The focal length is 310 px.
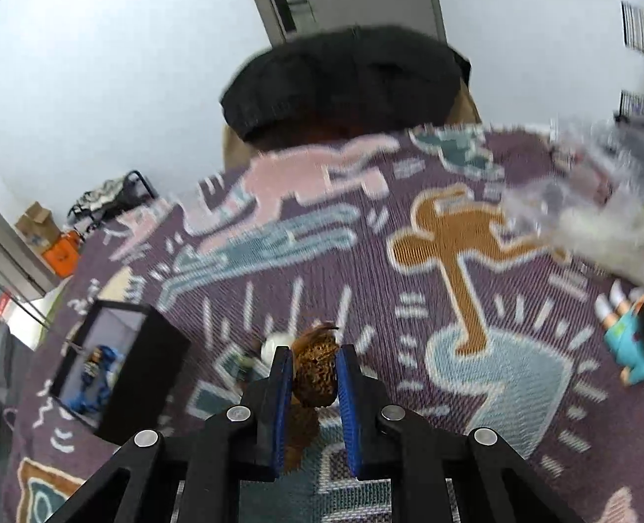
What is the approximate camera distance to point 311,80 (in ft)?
1.645

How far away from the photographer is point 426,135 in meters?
0.372

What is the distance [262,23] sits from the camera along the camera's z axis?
3.719 feet

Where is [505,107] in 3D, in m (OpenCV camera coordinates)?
(0.749, -0.637, 0.962)

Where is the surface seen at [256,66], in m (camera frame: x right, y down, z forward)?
(-0.131, -0.407, 0.529)

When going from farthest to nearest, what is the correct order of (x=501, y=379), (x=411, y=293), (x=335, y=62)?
(x=335, y=62)
(x=411, y=293)
(x=501, y=379)

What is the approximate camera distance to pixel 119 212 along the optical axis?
1579mm

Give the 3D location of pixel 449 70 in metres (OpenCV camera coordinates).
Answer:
(0.238, -0.356, 0.449)

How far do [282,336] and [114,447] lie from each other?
19.6cm

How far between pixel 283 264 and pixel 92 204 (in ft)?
6.061

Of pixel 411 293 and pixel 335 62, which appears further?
pixel 335 62

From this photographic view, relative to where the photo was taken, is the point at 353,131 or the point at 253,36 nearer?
the point at 353,131

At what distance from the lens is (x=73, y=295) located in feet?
1.201

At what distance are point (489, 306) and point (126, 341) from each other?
35.1 cm

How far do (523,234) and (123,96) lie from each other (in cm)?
187.6

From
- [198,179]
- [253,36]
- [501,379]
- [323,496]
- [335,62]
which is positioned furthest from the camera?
[198,179]

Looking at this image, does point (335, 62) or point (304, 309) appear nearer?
point (304, 309)

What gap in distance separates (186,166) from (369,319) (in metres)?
1.769

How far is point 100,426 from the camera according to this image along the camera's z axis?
14.8cm

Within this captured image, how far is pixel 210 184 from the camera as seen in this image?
41.6 cm

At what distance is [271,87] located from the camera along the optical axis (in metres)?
0.501

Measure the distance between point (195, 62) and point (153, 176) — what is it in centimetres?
77.2

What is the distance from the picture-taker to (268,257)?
1.003 ft
